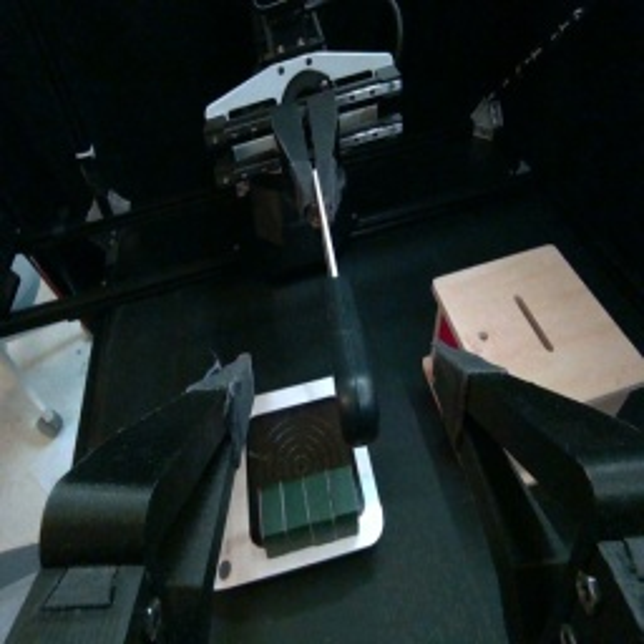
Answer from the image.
Measured from the camera, the spot at pixel [471, 144] is 834 millimetres away.
The depth of the spot at pixel [474, 381] is 114 millimetres.
Between the spot at pixel [413, 371] and the spot at pixel [69, 212], the distance is 661 millimetres.
From where the picture was taken, the spot at pixel [504, 89] is about 781 millimetres away.
